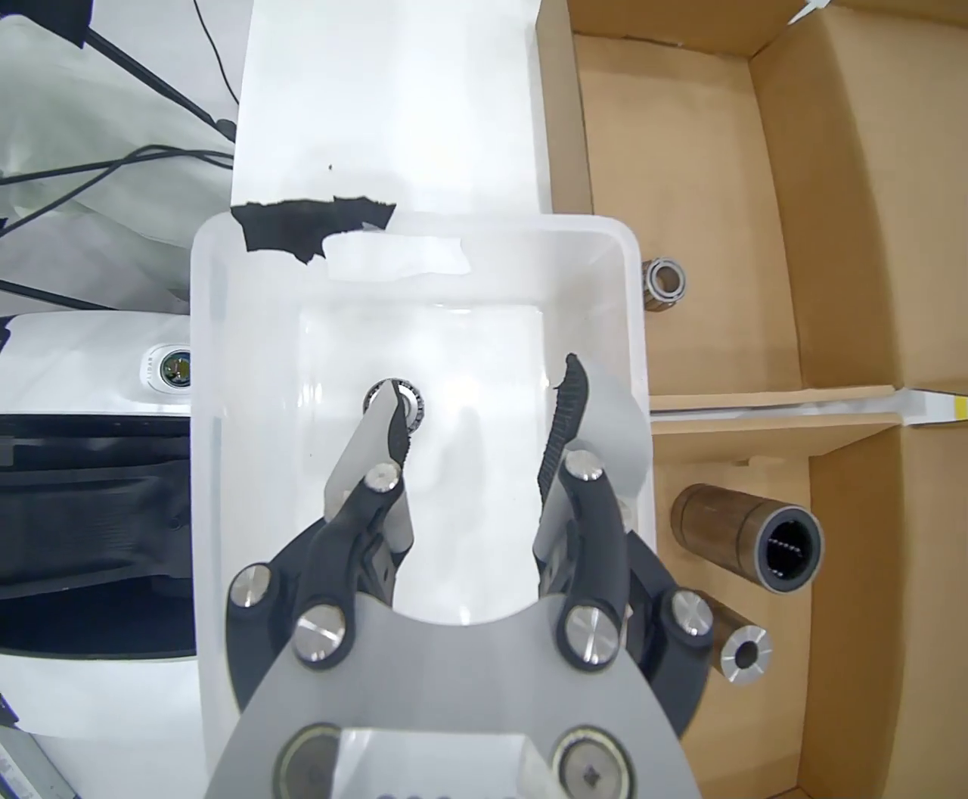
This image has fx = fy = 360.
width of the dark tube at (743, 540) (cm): 4.7
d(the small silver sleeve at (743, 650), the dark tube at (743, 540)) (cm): 7.7
